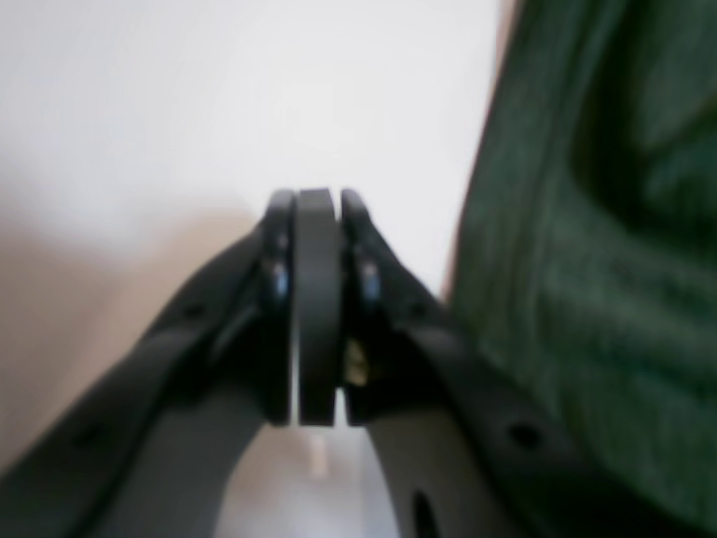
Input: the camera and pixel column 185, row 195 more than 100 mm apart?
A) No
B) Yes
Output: B
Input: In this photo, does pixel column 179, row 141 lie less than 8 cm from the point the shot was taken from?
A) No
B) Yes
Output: A
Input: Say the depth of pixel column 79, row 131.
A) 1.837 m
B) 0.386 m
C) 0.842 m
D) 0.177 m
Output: D
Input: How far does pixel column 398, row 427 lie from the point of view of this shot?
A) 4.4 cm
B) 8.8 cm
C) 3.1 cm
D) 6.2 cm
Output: B
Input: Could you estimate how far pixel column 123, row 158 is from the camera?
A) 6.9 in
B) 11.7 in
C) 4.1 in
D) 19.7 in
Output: A
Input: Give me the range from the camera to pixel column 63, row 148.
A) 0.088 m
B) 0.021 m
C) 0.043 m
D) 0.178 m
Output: D
